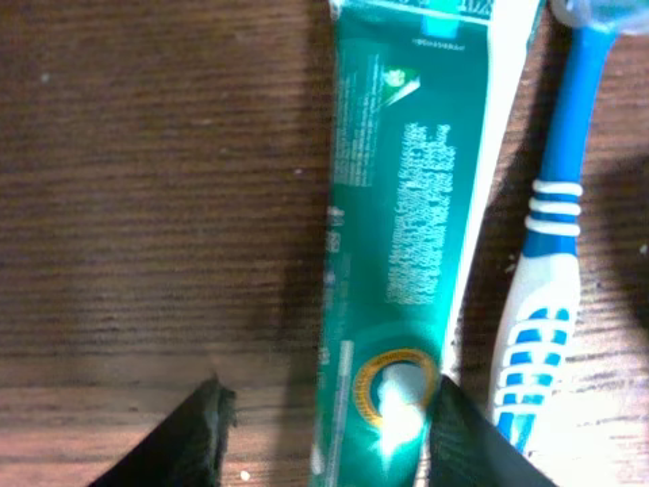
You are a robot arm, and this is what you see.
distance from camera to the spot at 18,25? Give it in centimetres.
7.3 cm
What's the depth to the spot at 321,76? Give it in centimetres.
7.9 cm
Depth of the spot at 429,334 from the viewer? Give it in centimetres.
8.0 cm
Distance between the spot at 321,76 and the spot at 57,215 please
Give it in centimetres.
5.7 cm
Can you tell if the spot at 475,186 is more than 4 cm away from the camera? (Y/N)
Y
